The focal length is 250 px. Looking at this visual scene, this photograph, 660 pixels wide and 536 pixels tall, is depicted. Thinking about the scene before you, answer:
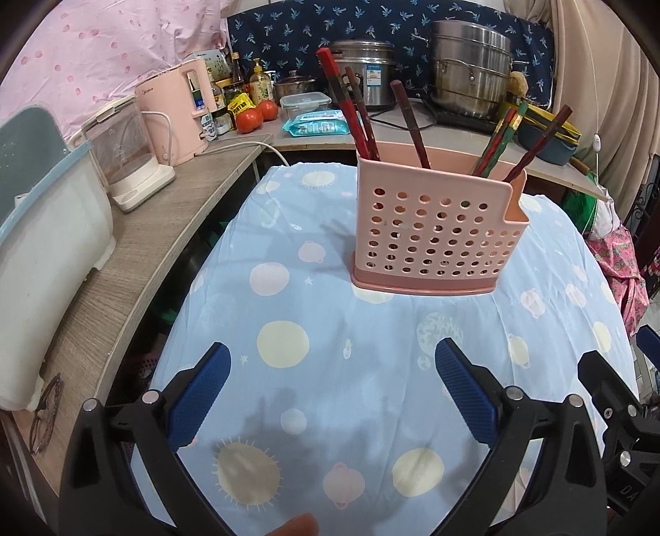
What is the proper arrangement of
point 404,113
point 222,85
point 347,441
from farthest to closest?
point 222,85
point 347,441
point 404,113

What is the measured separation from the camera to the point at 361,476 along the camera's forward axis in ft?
0.51

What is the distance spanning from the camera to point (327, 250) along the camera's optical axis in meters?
0.32

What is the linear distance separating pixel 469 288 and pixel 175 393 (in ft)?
0.97

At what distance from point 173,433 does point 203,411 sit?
2.4cm

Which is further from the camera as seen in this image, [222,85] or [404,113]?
[222,85]

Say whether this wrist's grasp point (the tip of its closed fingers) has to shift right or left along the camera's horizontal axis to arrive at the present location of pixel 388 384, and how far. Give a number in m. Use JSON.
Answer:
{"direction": "right", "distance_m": 0.053}

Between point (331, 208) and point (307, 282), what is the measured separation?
0.466ft

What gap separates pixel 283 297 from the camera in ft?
0.90

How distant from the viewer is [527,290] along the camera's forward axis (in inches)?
10.27

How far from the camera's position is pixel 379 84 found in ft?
2.12

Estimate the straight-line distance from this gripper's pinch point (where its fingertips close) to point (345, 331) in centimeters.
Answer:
12.1

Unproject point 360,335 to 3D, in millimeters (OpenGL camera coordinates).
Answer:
(29, -67, -243)

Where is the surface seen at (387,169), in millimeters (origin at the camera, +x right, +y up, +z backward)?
(43, 75, -180)

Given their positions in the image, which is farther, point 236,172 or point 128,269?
point 236,172

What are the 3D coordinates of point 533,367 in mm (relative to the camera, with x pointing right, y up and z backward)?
(221, -109, -195)

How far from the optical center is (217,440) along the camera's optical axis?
17.3 cm

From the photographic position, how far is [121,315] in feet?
0.70

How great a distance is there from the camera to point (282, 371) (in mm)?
222

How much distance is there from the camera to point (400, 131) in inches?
22.78

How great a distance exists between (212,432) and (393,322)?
8.27 inches

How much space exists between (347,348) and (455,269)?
0.14 meters

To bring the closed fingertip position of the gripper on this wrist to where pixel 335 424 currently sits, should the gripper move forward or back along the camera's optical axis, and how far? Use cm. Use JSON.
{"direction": "forward", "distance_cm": 5.7}

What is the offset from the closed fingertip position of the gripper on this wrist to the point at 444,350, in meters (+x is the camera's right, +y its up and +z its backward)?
(0.051, -0.002, 0.030)

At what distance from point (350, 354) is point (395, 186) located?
15.6cm

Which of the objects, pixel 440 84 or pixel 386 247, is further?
pixel 440 84

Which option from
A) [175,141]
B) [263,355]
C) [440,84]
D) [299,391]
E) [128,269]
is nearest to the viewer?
[299,391]
